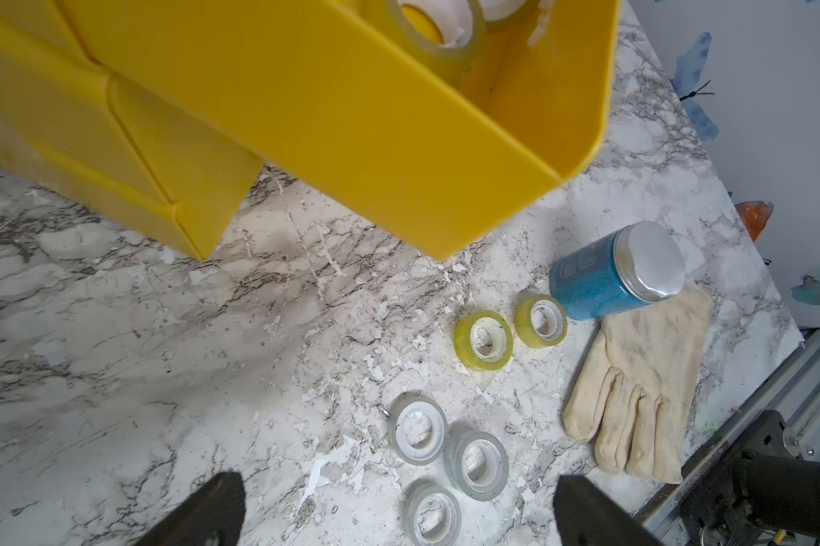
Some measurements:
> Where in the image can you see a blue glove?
no blue glove visible
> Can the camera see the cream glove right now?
yes
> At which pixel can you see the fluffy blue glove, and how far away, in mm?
no fluffy blue glove in this image
